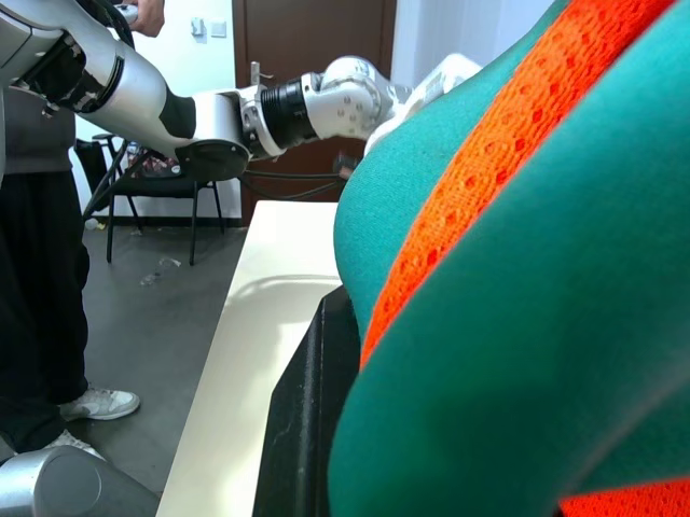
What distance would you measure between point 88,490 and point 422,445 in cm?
44.0

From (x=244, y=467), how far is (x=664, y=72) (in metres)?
0.294

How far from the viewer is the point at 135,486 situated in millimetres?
426

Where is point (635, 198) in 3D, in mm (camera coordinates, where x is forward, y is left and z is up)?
(46, -32, 6)

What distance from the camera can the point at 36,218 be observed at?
2.993 feet

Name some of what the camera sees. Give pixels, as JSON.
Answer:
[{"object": "chair", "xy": [151, 183]}]

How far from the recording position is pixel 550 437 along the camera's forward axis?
51 mm

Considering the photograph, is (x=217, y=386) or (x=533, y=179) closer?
(x=533, y=179)

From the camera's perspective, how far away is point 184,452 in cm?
28.1

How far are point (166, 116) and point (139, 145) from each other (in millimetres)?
46

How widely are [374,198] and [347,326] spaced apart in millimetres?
22

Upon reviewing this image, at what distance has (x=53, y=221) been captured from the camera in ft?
3.056

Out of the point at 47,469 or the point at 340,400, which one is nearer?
the point at 340,400

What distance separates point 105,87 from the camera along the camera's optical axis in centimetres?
29.8

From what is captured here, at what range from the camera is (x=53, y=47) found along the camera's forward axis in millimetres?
265

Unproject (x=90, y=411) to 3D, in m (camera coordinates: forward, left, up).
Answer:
(1.160, 0.687, -0.426)

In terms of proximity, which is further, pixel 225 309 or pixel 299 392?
pixel 225 309

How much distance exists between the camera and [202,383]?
0.343 meters
